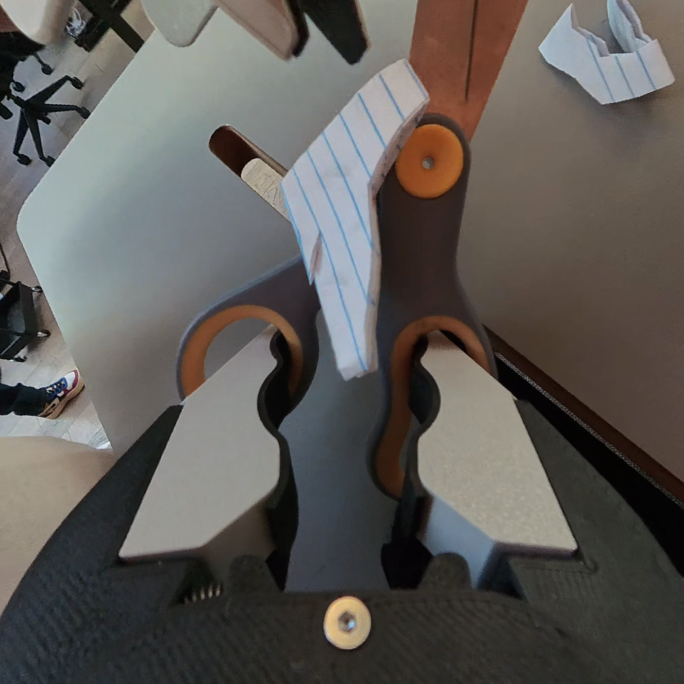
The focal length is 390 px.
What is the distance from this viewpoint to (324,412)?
0.169m

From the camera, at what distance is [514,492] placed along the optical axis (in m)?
0.069

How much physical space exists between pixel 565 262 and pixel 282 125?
0.572ft

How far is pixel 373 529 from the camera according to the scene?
146mm

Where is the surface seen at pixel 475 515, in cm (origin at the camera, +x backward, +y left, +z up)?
(-6.5, -2.3, -3.0)

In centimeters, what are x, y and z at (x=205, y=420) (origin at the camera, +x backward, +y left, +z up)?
(-8.8, 3.0, -1.8)

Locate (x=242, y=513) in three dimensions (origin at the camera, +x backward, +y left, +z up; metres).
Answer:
(-0.068, 0.017, -0.030)

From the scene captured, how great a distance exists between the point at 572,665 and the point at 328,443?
0.407 ft

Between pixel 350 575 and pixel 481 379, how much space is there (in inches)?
3.83

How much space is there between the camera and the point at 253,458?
78mm

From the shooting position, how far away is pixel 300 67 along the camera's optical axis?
23.7cm

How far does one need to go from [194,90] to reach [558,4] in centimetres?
22.5

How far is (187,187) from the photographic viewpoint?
0.834 feet

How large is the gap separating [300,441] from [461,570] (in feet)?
0.388

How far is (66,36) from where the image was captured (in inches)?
125.58

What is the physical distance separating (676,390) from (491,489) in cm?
9.0

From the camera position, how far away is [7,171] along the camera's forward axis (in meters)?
2.935

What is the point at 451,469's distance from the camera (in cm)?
7.4
